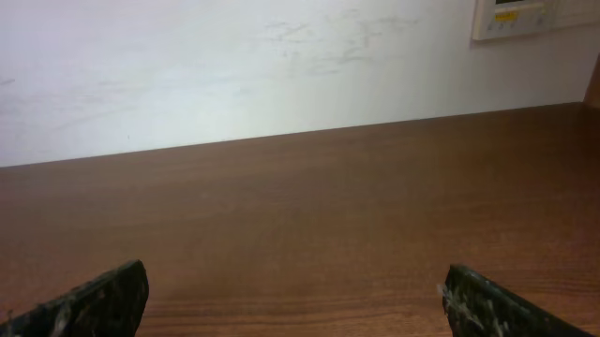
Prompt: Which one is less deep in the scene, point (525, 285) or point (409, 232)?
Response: Point (525, 285).

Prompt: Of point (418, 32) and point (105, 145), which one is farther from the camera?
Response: Point (105, 145).

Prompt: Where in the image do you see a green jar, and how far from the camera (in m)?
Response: I can't spot any green jar.

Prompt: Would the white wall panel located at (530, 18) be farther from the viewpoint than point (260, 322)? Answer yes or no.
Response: Yes.

